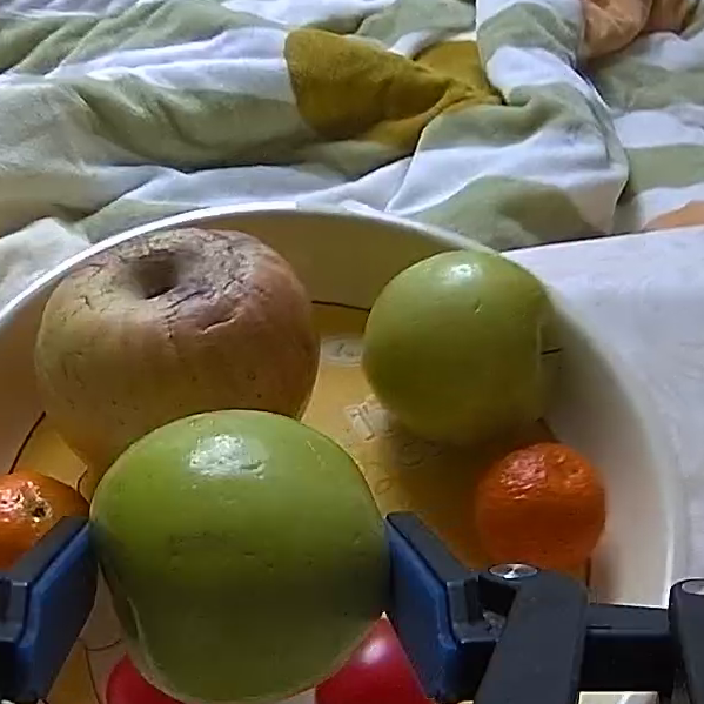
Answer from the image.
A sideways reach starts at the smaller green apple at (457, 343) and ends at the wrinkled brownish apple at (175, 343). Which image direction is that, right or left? left
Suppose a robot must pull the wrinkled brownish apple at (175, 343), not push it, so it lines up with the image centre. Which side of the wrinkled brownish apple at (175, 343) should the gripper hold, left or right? right
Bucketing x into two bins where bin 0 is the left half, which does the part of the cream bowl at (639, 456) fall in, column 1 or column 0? column 1
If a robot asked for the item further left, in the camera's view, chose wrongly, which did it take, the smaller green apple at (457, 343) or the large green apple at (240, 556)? the smaller green apple
